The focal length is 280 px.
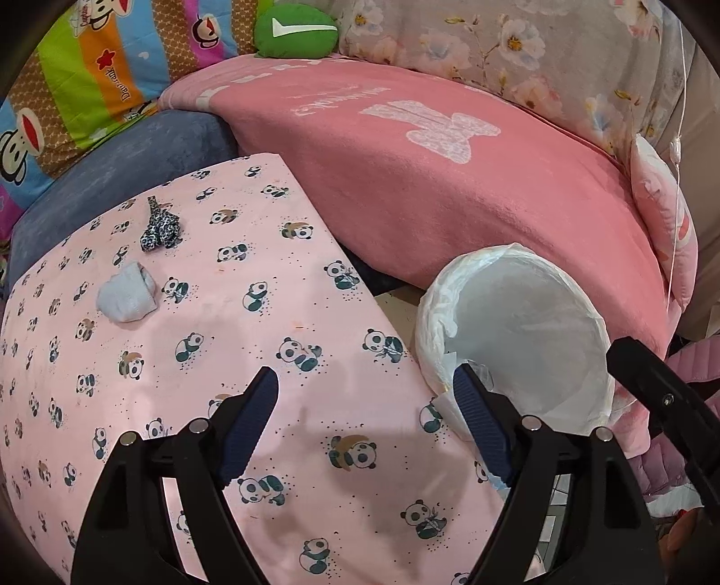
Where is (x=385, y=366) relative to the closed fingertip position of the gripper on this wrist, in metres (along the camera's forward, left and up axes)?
(0.087, -0.015, -0.022)

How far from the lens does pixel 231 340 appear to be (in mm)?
214

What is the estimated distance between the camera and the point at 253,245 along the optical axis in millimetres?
274

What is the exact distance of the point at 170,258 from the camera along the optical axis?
25.3 centimetres

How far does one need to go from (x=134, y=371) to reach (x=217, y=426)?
20.0cm

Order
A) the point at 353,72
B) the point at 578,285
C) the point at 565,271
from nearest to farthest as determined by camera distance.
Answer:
1. the point at 578,285
2. the point at 565,271
3. the point at 353,72

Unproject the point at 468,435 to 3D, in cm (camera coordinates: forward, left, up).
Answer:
(18.3, -7.8, -10.8)

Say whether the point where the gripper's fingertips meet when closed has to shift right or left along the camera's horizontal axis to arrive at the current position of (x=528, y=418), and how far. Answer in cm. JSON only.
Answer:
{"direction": "right", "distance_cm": 5.3}

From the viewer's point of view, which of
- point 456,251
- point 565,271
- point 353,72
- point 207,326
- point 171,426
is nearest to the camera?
point 171,426

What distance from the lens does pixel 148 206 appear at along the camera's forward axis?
11.70 inches

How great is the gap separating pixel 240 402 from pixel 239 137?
66.5 centimetres

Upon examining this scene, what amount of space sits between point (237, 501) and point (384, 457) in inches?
4.57

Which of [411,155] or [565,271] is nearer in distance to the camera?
[565,271]

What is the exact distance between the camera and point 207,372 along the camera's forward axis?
0.639ft

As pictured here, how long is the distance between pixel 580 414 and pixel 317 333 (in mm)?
296

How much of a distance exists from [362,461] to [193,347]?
0.554 ft

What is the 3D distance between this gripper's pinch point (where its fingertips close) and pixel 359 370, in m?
0.09

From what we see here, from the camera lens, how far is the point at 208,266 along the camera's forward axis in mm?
253

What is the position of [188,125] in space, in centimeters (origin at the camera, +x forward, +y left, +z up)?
(48.9, 44.6, 42.3)

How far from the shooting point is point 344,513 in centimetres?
15.1

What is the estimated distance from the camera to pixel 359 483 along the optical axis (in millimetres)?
165

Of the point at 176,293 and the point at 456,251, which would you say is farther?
the point at 456,251

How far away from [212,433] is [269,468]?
0.13 meters

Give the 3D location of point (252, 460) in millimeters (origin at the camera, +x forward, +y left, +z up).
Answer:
(164, 83, -120)

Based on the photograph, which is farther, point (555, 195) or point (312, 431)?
point (555, 195)

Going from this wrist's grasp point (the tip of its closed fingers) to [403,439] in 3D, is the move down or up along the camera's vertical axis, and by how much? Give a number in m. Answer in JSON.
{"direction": "down", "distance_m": 0.073}

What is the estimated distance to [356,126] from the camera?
375 millimetres
